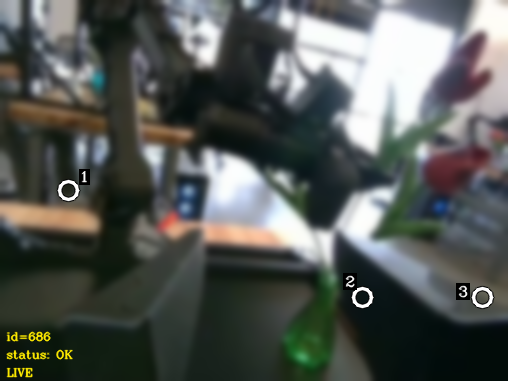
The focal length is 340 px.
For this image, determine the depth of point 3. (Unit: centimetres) Somewhere near 6.6cm.
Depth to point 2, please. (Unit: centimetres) Maybe 8.7cm.
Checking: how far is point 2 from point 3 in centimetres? About 2.7cm apart.
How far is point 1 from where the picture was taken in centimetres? It's about 227.7cm away.
